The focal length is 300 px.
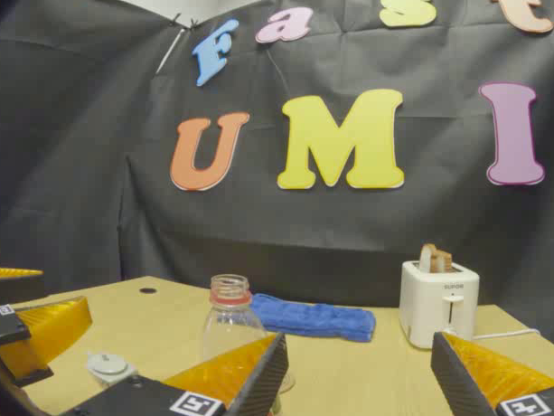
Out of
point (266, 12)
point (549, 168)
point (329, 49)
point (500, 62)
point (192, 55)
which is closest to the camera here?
point (549, 168)

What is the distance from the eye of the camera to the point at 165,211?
1086mm

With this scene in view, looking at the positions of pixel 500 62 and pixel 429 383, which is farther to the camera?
pixel 500 62

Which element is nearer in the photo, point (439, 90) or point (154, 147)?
point (439, 90)

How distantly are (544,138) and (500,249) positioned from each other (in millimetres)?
346

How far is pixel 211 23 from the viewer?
4.382 ft

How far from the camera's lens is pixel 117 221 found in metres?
1.246

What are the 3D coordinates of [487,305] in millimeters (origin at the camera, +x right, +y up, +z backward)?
(530, -301, -571)

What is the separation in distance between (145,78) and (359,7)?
3.866ft

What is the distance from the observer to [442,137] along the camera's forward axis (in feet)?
2.060

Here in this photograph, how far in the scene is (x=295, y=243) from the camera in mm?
799

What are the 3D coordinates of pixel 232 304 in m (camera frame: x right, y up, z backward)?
(-0.037, -0.080, -0.206)

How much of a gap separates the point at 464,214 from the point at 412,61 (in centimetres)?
55.5

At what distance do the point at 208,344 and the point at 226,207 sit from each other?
29.89 inches

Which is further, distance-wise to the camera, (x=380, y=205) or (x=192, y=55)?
(x=192, y=55)

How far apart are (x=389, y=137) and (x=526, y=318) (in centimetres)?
67.4

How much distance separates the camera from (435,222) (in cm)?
62.3

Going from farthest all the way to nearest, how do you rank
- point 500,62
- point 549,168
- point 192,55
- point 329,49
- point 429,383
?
point 192,55 > point 329,49 > point 500,62 > point 549,168 > point 429,383

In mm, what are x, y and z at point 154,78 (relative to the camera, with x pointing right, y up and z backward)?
(-764, 809, -1411)

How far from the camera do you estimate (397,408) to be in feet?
0.906

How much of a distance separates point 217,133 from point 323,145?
1.490ft

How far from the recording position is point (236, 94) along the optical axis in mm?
1051

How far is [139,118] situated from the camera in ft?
4.429
